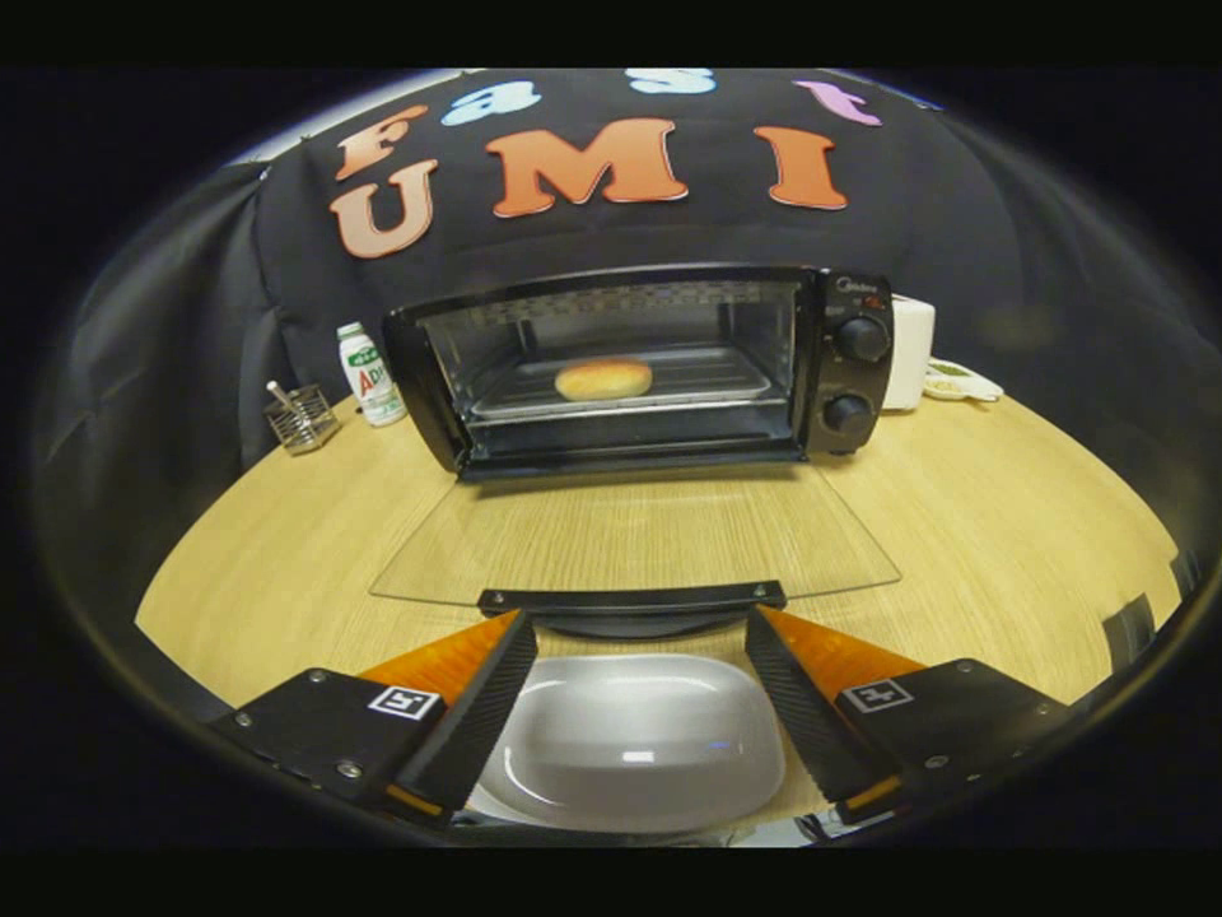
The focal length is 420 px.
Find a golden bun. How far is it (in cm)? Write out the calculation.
Location: (596, 380)
Edges: (555, 384), (652, 374)
Apparent size = sqrt((652 - 555)^2 + (384 - 374)^2) = 98 px
True size: about 7.5 cm
Depth = focal length * true size / apparent size = 420 * 7.5 / 98 = 32.1 cm
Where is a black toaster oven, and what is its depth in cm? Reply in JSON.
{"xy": [749, 345], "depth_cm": 37.0}
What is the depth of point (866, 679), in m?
0.084
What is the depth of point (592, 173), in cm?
59.6
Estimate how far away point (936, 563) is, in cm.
20.5
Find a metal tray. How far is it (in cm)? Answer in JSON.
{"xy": [704, 373], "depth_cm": 35.5}
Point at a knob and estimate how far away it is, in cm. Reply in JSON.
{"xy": [862, 335], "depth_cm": 22.9}
